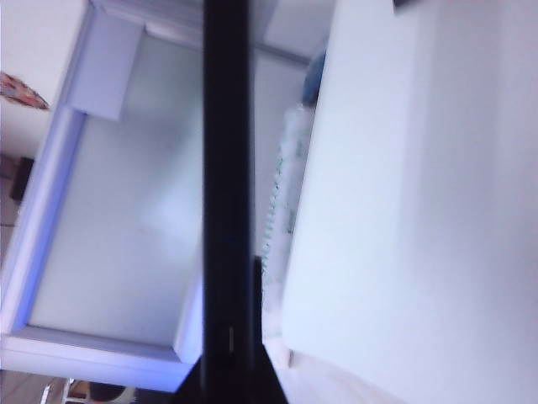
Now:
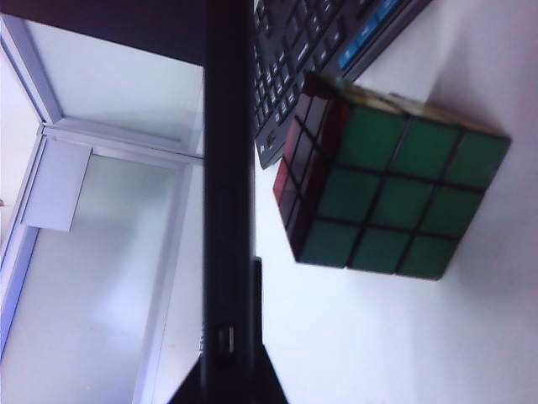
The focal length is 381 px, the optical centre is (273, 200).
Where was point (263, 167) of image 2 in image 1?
[398, 15]
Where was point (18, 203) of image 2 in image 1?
[62, 78]
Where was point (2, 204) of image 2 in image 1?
[45, 105]
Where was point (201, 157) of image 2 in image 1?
[268, 50]
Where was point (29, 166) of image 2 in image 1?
[73, 40]
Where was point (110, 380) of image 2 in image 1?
[158, 288]
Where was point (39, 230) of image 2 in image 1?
[85, 116]
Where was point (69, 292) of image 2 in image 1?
[116, 189]
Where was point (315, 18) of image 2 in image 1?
out of view
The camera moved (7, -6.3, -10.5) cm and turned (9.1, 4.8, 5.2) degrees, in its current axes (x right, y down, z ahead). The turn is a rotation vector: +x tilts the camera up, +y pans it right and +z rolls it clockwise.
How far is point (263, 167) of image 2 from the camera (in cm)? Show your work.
Match in image 1: (398, 15)
Lens distortion: small
Corrected for the turn = (398, 15) rotated by (-9.1, -4.8, -5.2) degrees = (344, 80)
Disparity in y = 80 - 167 = -87 px
Pixels from centre = 80 - 200 = -120 px
Depth = (focal length * move down - pixels from centre * move ahead) / disparity = (381 * (-6.3) - (-120) * (-10.5)) / (-87) = (-2400.3 - 1260) / (-87) = -3660.3 / (-87) = 42.1 cm
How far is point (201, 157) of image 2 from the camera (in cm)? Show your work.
Match in image 1: (268, 50)
Lens distortion: small
Corrected for the turn = (268, 50) rotated by (-9.1, -4.8, -5.2) degrees = (227, 118)
Disparity in y = 118 - 157 = -39 px
Pixels from centre = 118 - 200 = -82 px
Depth = (focal length * move down - pixels from centre * move ahead) / disparity = (381 * (-6.3) - (-82) * (-10.5)) / (-39) = (-2400.3 - 861) / (-39) = -3261.3 / (-39) = 83.6 cm
